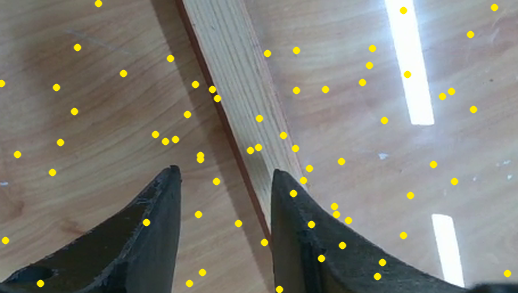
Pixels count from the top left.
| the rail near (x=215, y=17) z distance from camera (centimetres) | 15 |
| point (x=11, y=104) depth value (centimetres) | 14 |
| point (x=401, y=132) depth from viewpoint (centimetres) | 19 |
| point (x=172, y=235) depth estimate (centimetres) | 13 |
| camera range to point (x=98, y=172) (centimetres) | 16 |
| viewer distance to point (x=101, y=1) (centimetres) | 14 |
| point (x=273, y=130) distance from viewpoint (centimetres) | 17 |
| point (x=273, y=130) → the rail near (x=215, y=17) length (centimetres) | 4 |
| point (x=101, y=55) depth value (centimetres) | 15 |
